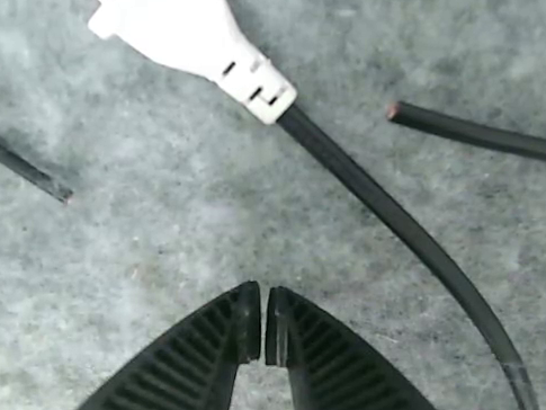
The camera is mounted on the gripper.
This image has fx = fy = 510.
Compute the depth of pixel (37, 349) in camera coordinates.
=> 13.5 cm
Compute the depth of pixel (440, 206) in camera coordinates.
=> 11.4 cm
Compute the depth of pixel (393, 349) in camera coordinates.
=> 12.8 cm
